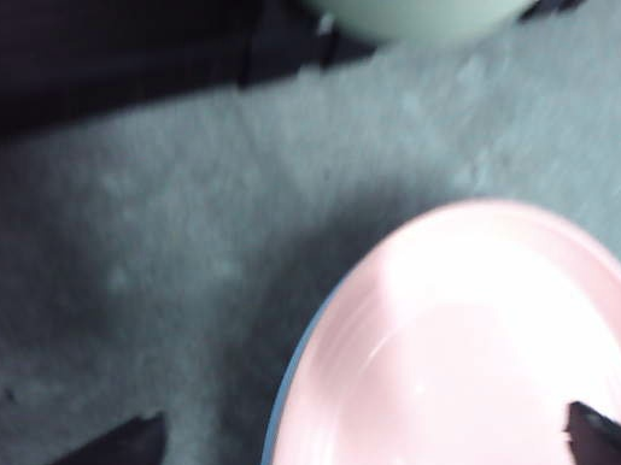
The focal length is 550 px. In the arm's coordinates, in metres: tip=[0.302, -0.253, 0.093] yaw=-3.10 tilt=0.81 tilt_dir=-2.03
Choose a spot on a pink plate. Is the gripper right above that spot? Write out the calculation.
Pink plate: pixel (419, 457)
Going straight down, the gripper lands at: (303, 434)
Gap right in the picture ≈ 0.053 m
Gap up in the picture ≈ -0.004 m
Picture right, in the arm's axes = (cos(yaw), sin(yaw)) = (cos(-3.10), sin(-3.10)) = (-0.999, -0.042)
Picture up, in the arm's axes = (-sin(yaw), cos(yaw)) = (0.042, -0.999)
Move = gap right * picture right + gap up * picture up = 0.053 * (-0.999, -0.042) + (-0.004) * (0.042, -0.999) = (-0.053, 0.002) m
New position = tip + move = (0.302, -0.253) + (-0.053, 0.002) = (0.249, -0.251) m
Distance to move = sqrt((-0.053)^2 + 0.002^2) = 0.053 m
Lined up (within 0.02 m)? 0.053 >= 0.02, so no
